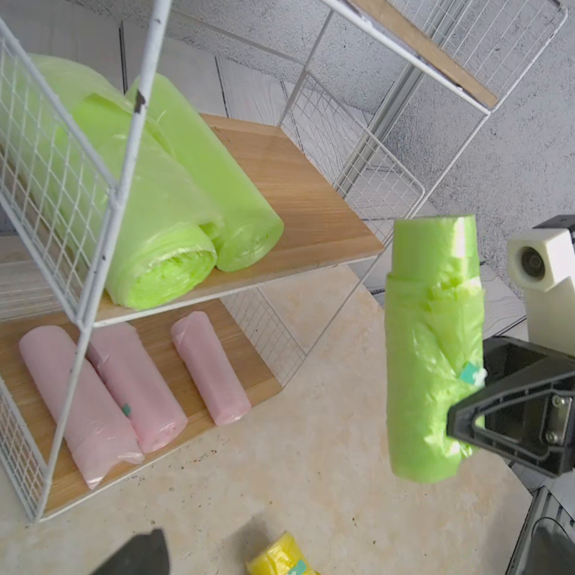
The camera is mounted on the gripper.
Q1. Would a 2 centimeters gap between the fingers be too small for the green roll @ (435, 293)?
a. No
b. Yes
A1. b. Yes

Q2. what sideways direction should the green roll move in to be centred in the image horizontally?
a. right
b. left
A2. b. left

